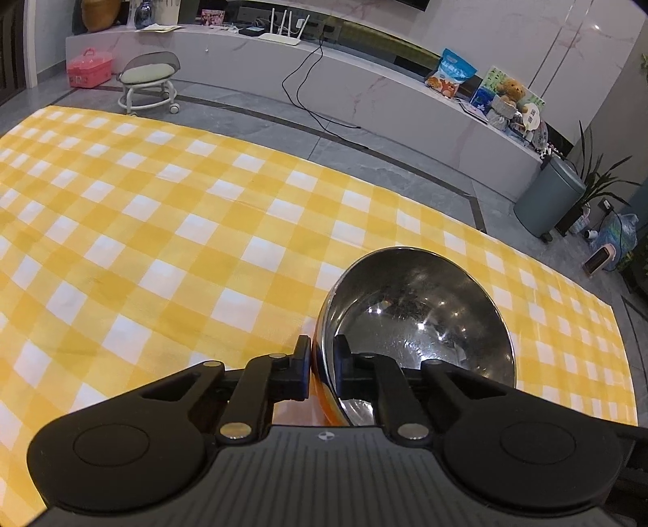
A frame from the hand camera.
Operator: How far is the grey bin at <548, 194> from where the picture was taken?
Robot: Roughly 113 cm
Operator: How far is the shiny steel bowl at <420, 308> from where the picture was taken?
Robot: Roughly 18 cm
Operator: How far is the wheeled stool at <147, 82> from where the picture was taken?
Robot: Roughly 87 cm
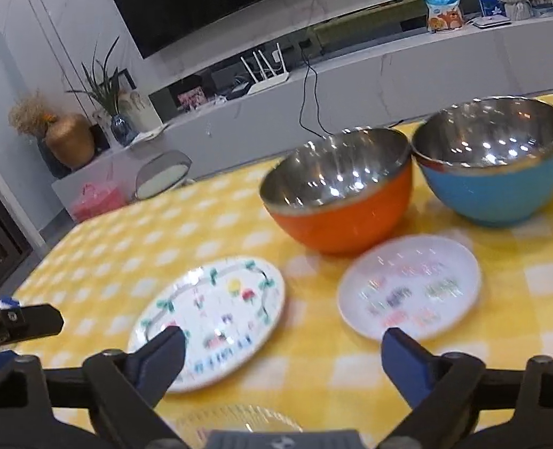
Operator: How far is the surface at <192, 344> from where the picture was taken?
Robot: Roughly 29 cm
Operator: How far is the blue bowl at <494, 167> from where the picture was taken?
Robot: Roughly 21 cm
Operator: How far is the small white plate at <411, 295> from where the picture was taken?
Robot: Roughly 25 cm
